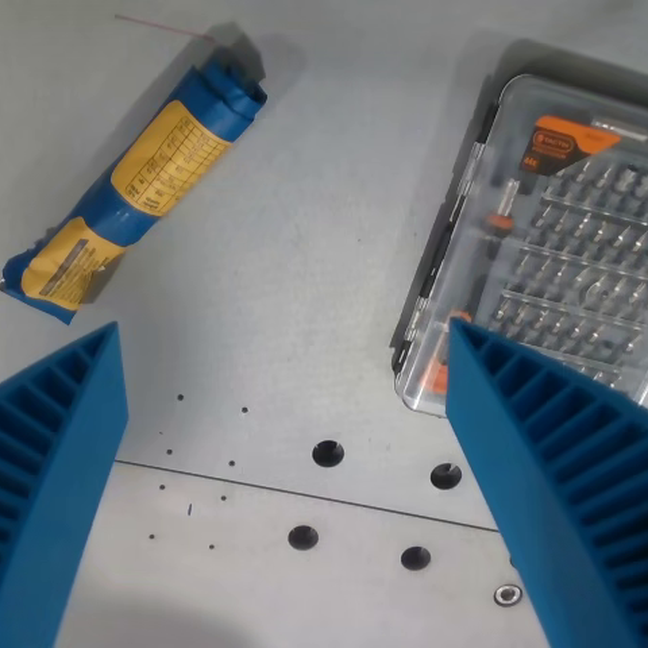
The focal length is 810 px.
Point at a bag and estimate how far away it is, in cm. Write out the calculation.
Pixel: (137, 193)
Opposite edges: (28, 304), (249, 70)
Apparent size = √((249 - 28)² + (304 - 70)²) = 322 px
Physical size ≈ 15.2 cm
Depth = focal length × physical size / apparent size = 810 × 15.2 / 322 = 38.2 cm
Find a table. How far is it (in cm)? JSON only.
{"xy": [301, 243], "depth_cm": 41.5}
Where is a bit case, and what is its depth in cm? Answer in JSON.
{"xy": [578, 243], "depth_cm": 40.1}
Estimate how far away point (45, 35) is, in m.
0.37
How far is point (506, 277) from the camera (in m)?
0.41
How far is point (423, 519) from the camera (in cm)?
49.4
